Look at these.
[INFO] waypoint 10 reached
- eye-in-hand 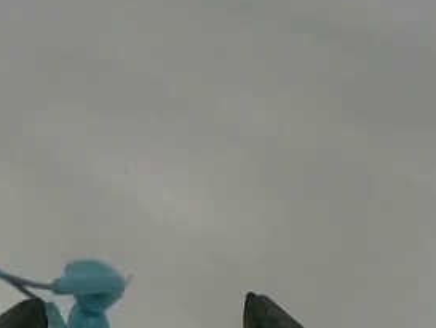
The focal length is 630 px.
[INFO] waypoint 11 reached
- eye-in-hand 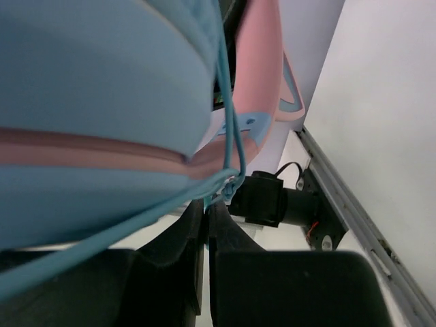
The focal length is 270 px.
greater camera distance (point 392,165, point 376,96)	point 376,96
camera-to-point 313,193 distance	47.0 cm
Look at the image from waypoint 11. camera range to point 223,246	7.9 cm
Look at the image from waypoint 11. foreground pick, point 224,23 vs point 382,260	point 224,23
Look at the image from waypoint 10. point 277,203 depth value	32.4 cm
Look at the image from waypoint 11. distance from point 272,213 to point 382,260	16.5 cm
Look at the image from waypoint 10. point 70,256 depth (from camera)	35.4 cm
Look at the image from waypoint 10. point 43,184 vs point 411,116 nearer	point 411,116
